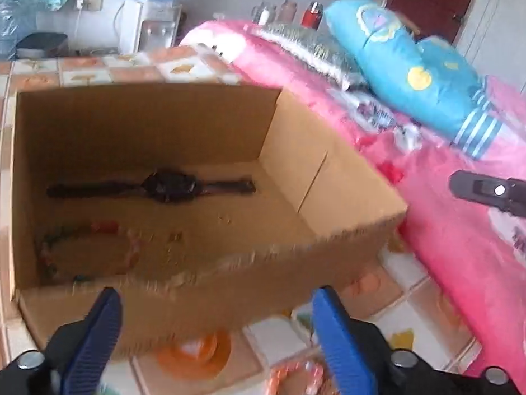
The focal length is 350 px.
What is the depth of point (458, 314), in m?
0.331
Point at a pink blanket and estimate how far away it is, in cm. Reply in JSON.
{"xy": [494, 263], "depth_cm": 37.4}
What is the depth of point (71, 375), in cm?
7.1
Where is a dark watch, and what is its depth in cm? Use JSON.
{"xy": [167, 185], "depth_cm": 36.9}
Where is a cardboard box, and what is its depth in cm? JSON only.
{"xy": [195, 275], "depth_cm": 18.2}
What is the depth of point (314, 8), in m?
1.340
